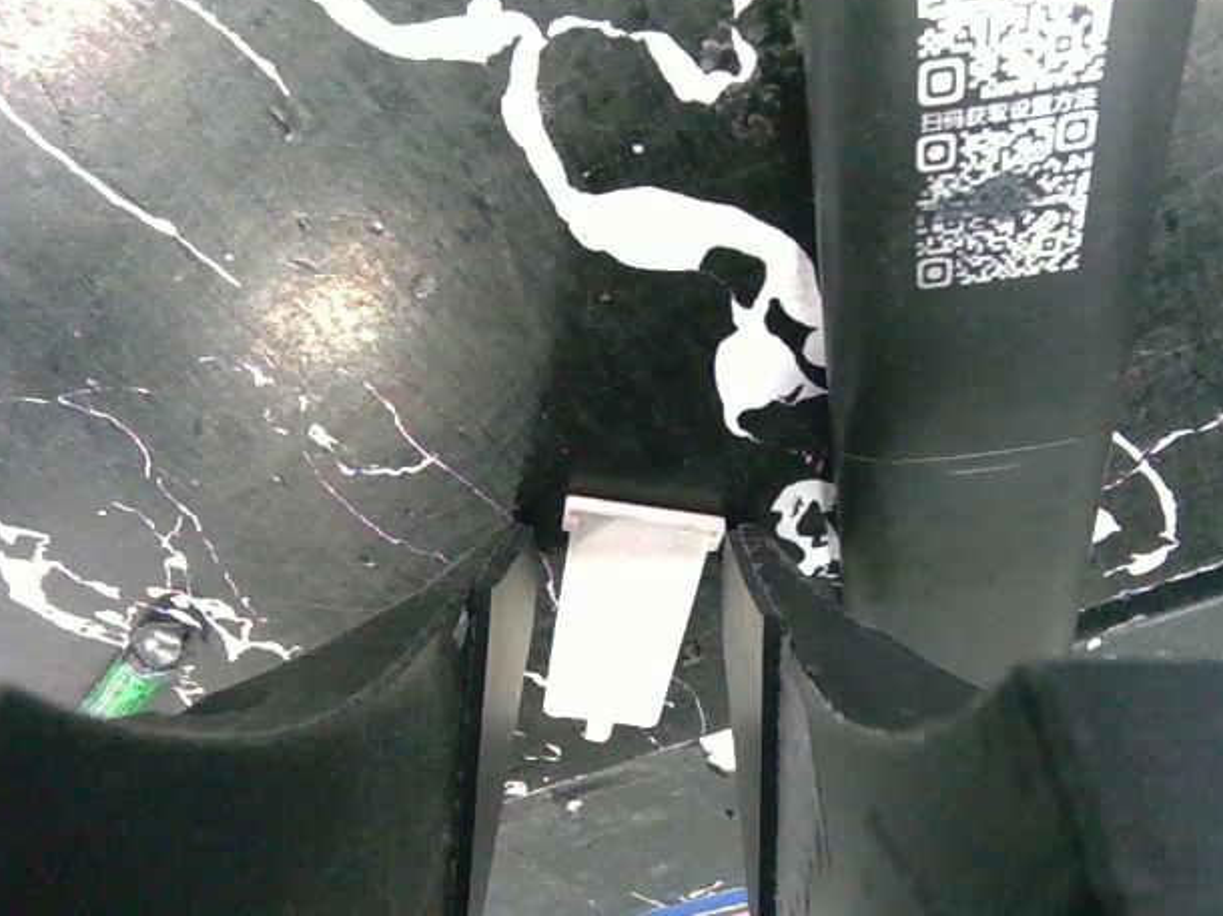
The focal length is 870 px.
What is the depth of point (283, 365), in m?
0.13
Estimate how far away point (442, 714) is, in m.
0.09
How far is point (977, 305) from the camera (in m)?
0.10
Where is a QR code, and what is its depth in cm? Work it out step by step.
Location: (1013, 9)
Edges: (925, 29), (1107, 29)
Size in the image = 1107 − 925 = 182 px
Physical size ≈ 1.8 cm
Depth = focal length × physical size ÷ size in the image = 870 × 1.8 ÷ 182 = 8.6 cm
